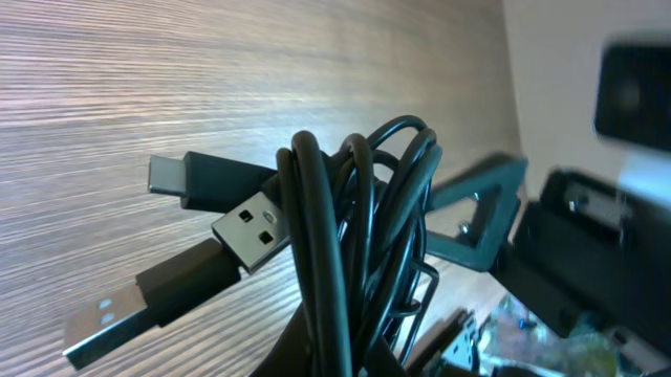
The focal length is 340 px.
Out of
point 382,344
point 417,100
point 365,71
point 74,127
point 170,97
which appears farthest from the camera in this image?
point 417,100

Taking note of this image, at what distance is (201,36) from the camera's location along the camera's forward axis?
0.899ft

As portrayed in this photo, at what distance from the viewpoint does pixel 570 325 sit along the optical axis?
0.146m

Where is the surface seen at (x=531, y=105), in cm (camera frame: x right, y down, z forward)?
(44.8, -19.4, 77.5)

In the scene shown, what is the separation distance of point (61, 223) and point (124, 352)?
0.094 m

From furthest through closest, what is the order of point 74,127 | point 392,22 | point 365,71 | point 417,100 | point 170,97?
1. point 417,100
2. point 392,22
3. point 365,71
4. point 170,97
5. point 74,127

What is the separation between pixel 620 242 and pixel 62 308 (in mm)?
296

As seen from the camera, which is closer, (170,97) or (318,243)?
(318,243)

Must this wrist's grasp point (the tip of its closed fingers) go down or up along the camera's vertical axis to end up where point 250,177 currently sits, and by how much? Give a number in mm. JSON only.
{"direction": "up", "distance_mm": 38}

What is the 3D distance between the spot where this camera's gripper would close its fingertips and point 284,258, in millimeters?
231

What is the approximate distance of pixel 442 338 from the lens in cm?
50.1

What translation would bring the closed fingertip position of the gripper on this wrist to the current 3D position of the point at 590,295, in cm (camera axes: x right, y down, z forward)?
(11.4, 1.3, 5.3)

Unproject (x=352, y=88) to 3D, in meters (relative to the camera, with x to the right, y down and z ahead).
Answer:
(0.020, -0.118, 0.398)

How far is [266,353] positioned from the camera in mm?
301

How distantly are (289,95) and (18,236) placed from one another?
0.752ft

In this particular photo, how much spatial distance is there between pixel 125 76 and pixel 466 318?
54.6 cm

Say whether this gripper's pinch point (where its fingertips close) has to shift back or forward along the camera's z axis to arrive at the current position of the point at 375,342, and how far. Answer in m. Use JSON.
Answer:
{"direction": "back", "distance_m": 0.030}

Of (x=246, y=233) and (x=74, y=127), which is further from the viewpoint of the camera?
(x=74, y=127)

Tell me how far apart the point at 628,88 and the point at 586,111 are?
0.726m

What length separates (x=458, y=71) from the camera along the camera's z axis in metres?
0.594

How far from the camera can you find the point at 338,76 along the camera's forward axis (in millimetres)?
382

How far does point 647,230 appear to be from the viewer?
13.1cm

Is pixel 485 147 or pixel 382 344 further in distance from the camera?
pixel 485 147

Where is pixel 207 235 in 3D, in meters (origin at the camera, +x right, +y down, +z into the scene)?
(-0.102, 0.036, 0.269)

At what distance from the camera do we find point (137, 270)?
0.766 ft

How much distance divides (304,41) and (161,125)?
0.572 ft

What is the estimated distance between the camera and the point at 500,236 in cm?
17.9
